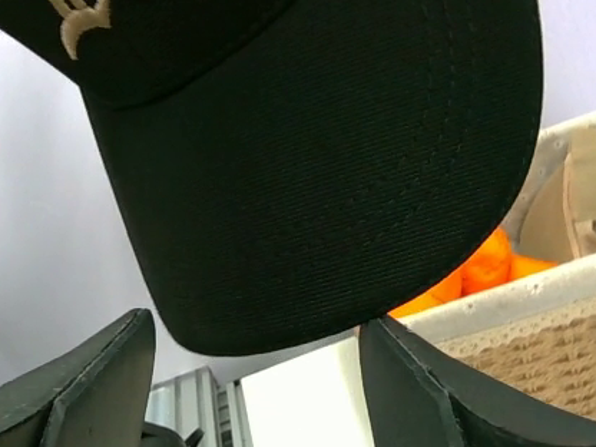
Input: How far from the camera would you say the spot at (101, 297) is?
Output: Around 67.8 cm.
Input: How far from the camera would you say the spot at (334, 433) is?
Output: Around 57.6 cm.
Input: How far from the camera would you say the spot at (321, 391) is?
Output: Around 63.7 cm.
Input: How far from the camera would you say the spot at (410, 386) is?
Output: Around 9.9 cm.
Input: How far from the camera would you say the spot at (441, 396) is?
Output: Around 8.6 cm.
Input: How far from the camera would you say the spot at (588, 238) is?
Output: Around 57.3 cm.
